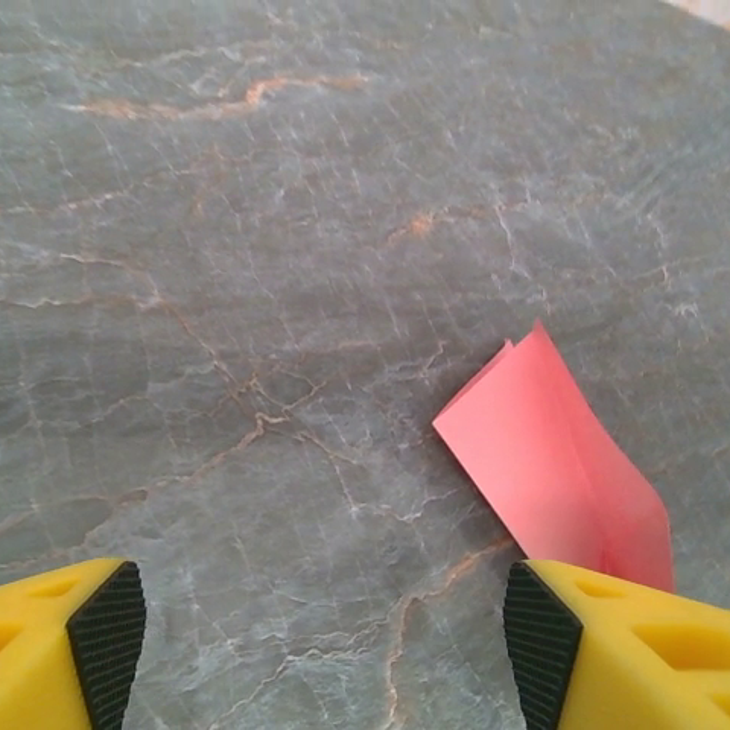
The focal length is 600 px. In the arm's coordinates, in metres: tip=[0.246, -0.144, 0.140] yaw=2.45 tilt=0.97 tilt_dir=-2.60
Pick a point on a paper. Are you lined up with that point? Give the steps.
Paper: pixel (522, 429)
Spot straight below the gripper: (163, 621)
Gap right in the picture ≈ 0.162 m
Gap up in the picture ≈ 0.088 m
Picture right, in the arm's axes = (cos(yaw), sin(yaw)) = (cos(2.45), sin(2.45)) = (-0.770, 0.638)
Picture up, in the arm's axes = (-sin(yaw), cos(yaw)) = (-0.638, -0.770)
Move = gap right · picture right + gap up · picture up = 0.162 · (-0.770, 0.638) + 0.088 · (-0.638, -0.770) = (-0.181, 0.036) m
Goal = tip + move = (0.246, -0.144) + (-0.181, 0.036) = (0.065, -0.108) m
Length of the move = √((-0.181)² + 0.036²) = 0.185 m
Lined up (within 0.02 m)? 0.185 ≥ 0.02, so no
